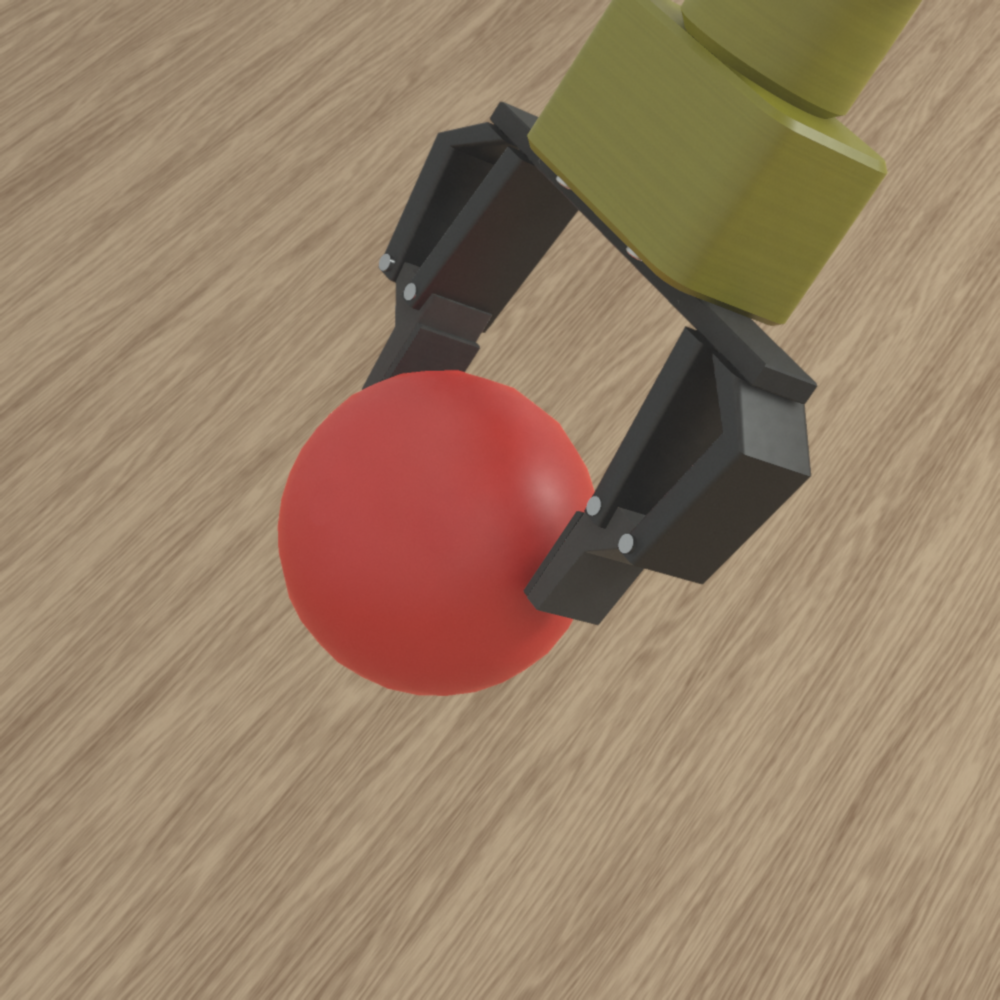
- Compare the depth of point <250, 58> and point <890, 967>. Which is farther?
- point <250, 58>
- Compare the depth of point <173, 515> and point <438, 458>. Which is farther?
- point <173, 515>
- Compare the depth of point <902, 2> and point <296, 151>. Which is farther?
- point <296, 151>
